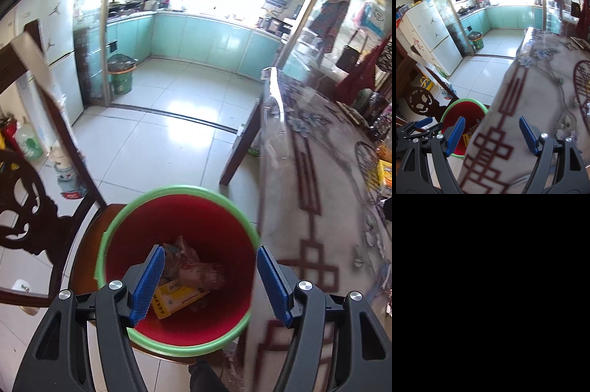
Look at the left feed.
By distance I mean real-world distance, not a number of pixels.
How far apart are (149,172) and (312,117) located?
923 mm

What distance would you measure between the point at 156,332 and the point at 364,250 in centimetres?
35.3

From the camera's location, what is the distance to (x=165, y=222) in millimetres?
338

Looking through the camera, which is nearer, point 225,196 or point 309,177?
point 309,177

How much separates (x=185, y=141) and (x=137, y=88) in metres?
0.93

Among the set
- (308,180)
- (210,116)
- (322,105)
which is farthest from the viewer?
(210,116)

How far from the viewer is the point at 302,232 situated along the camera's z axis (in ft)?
0.66

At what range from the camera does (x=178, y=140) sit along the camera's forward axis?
1.27m

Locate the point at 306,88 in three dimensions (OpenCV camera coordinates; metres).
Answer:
(0.393, -0.404, 0.503)

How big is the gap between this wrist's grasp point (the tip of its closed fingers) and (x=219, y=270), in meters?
0.25

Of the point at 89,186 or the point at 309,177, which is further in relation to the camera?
the point at 89,186

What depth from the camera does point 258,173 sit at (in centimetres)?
121.9

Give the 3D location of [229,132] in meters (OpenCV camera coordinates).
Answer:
(0.258, -0.510, 1.401)

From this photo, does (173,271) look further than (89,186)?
No

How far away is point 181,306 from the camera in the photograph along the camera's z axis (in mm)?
339

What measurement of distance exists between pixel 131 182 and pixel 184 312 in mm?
861

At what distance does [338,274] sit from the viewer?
17.7 cm

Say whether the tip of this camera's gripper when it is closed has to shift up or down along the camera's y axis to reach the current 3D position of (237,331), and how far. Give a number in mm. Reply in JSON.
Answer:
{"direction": "down", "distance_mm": 129}

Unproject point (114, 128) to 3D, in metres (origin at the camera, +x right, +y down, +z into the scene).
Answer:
(-0.632, -0.520, 1.254)

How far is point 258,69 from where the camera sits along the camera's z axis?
1.92m

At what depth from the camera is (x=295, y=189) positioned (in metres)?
0.23

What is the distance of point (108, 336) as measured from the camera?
0.04 metres

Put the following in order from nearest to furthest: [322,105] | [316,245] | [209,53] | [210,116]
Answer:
[316,245]
[322,105]
[210,116]
[209,53]

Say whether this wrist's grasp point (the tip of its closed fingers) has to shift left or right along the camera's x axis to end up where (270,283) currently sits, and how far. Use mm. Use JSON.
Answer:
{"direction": "right", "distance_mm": 29}

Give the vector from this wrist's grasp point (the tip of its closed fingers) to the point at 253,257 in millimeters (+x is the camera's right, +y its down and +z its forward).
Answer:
(74, 51, 125)

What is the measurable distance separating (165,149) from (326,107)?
0.99m

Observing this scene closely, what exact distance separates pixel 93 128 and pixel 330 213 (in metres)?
1.53
